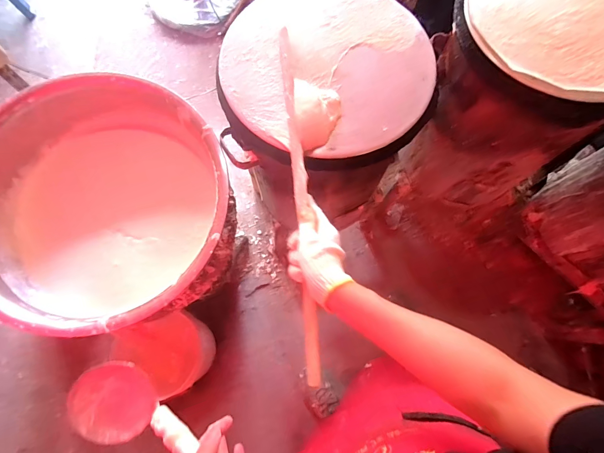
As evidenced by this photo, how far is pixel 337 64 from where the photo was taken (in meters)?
0.602

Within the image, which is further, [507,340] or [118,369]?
[507,340]

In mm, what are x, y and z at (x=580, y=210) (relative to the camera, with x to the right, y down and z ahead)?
(747, -42, 919)

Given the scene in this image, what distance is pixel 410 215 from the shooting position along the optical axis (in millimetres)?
1390

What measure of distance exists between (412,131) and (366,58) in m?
0.155

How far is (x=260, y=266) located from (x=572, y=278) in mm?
997

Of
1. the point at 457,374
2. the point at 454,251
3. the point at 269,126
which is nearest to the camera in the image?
the point at 457,374

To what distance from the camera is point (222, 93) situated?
23.74 inches

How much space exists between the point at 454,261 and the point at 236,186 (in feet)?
3.090

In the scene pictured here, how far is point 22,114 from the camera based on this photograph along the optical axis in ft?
2.375

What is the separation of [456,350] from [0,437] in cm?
148.2

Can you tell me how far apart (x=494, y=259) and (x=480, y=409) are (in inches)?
46.48

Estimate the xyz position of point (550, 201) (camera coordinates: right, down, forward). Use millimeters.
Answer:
(731, -73, 1009)

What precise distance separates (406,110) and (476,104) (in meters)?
0.223

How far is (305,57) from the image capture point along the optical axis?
599 mm

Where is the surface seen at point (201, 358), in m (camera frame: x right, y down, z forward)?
(-0.295, 0.388, 1.014)

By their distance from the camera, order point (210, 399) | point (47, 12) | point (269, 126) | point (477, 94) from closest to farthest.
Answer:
1. point (269, 126)
2. point (477, 94)
3. point (210, 399)
4. point (47, 12)

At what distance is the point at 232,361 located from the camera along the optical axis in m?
1.199

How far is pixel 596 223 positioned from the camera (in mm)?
863

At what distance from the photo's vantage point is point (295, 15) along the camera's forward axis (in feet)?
2.041

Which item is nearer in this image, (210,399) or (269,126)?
(269,126)

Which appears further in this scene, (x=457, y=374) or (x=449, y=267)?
(x=449, y=267)

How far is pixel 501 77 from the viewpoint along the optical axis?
619 millimetres
